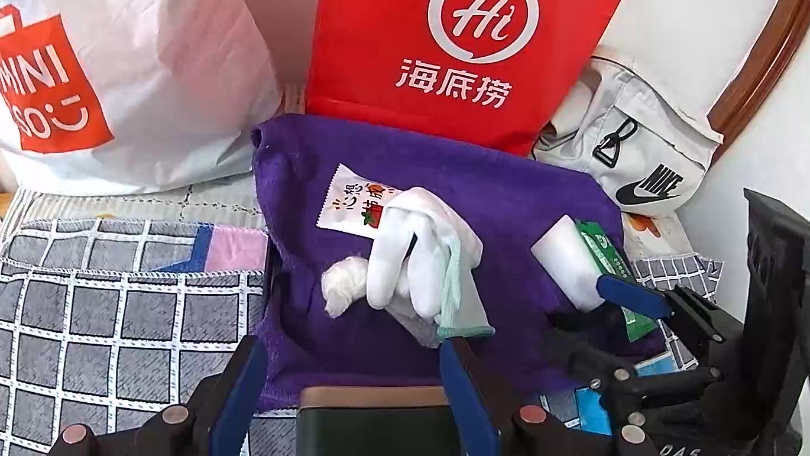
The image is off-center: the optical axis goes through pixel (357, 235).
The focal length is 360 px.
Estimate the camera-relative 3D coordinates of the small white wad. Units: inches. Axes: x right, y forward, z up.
(-0.2, 8.9, -0.8)
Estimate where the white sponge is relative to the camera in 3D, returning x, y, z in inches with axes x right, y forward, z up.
(7.2, 10.8, -0.3)
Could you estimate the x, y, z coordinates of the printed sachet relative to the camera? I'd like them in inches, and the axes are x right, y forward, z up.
(0.0, 11.0, 1.7)
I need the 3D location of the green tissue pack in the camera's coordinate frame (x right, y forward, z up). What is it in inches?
(9.4, 11.3, -0.1)
